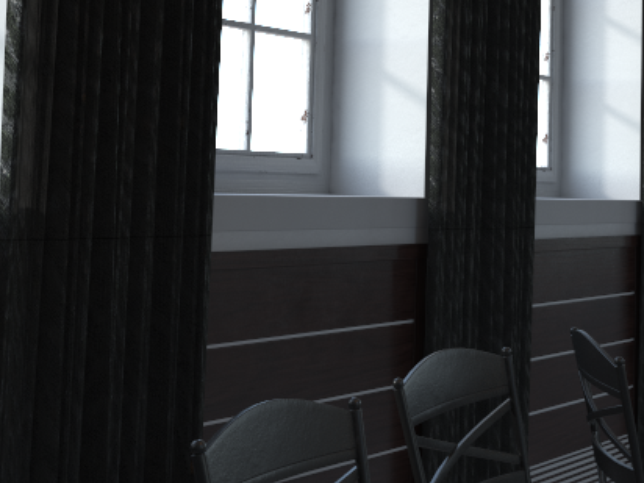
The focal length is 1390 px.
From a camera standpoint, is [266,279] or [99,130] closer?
[99,130]

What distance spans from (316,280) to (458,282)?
23.5 inches

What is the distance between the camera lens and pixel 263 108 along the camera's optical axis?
13.0 ft

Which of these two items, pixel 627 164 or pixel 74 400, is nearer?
pixel 74 400

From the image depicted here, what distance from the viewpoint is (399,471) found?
3.95m

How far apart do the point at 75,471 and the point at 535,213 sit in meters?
2.13

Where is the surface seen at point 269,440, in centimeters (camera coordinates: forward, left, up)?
(188, 7, -26)

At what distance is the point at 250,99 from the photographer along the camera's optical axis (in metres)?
3.87

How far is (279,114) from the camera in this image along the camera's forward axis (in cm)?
401

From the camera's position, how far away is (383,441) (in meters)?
3.88

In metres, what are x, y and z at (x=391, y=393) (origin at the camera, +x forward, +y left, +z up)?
(3.90, -0.19, -0.41)

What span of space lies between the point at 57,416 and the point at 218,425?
60 centimetres

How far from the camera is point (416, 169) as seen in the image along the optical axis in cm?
401

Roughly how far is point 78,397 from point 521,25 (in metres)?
2.02

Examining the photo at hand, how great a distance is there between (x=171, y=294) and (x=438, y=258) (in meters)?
1.11

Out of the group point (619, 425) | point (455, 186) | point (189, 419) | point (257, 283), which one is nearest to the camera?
point (189, 419)

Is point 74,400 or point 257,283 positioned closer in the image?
point 74,400

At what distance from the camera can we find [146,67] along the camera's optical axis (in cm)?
295

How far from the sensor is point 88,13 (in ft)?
9.16

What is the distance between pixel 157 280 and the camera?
3036 mm

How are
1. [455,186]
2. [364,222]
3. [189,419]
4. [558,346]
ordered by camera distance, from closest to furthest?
1. [189,419]
2. [364,222]
3. [455,186]
4. [558,346]

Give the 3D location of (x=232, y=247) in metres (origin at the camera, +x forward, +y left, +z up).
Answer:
(3.32, 0.21, -0.01)

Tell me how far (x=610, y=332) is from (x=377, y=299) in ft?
5.02
